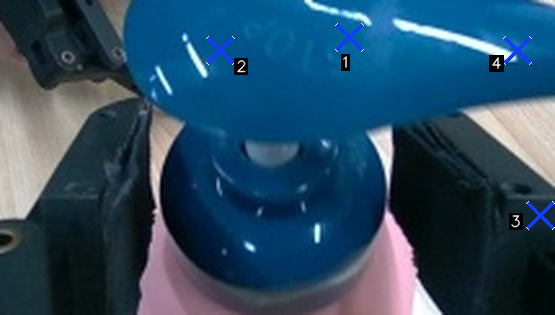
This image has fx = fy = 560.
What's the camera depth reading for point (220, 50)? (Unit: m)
0.059
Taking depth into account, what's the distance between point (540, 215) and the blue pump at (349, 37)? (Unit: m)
0.035
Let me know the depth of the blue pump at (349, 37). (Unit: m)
0.059
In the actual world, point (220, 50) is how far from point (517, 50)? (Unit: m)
0.031
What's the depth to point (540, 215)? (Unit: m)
0.074
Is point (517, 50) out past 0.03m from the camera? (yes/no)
yes
